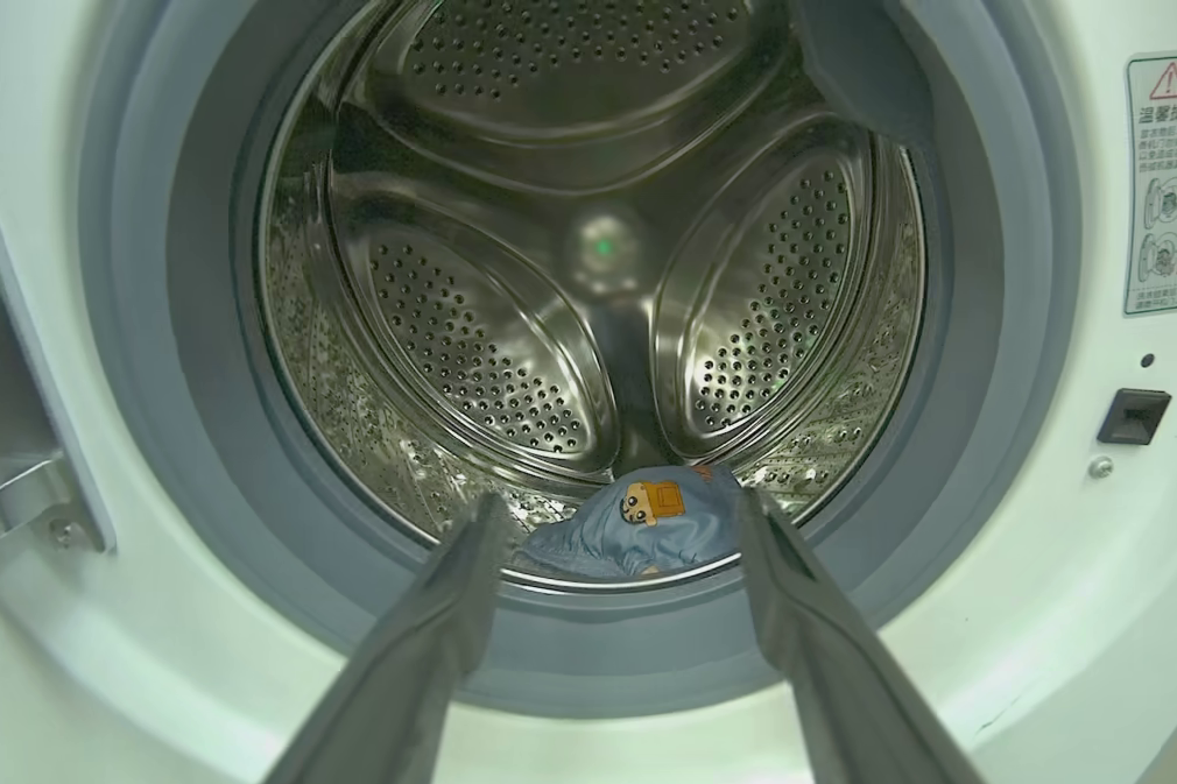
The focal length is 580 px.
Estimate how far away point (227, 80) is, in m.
0.161
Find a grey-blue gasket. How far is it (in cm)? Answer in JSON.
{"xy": [988, 350], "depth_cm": 20.0}
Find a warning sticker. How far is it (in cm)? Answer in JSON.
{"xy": [1165, 181], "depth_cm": 17.3}
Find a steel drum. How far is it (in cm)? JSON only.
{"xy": [592, 233], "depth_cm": 48.9}
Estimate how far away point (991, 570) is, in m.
0.237
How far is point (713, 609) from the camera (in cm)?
29.1
